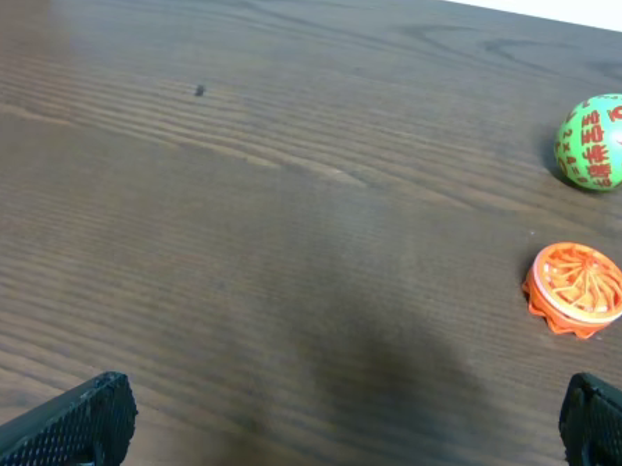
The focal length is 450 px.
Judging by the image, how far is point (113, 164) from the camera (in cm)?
31.9

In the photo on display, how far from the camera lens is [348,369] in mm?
226

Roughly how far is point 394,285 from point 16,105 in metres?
0.318

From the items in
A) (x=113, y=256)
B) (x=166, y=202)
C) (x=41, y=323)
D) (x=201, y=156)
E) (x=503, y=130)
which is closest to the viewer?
(x=41, y=323)

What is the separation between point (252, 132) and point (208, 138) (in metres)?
0.033

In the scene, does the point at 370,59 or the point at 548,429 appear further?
the point at 370,59

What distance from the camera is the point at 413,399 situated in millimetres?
216

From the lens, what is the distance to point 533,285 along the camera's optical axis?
0.803 feet

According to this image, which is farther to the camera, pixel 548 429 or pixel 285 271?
pixel 285 271

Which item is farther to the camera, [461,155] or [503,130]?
[503,130]

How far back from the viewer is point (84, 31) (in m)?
0.438

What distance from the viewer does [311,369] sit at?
0.741 feet

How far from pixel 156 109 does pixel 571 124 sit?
1.004ft

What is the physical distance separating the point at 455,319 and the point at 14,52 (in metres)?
0.428

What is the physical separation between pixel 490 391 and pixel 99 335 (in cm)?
19.9

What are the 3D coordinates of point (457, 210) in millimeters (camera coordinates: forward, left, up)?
(302, -100, 15)

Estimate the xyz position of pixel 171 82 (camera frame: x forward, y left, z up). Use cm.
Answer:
(38.8, 11.6, 12.6)

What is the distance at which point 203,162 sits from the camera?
12.76 inches

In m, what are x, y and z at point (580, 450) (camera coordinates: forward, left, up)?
(0.083, -0.052, -0.042)

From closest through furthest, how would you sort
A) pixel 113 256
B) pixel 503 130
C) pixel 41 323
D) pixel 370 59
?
pixel 41 323 < pixel 113 256 < pixel 503 130 < pixel 370 59

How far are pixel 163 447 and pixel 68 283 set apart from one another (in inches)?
4.31

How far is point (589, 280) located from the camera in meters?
0.235

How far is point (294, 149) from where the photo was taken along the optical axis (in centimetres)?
33.7
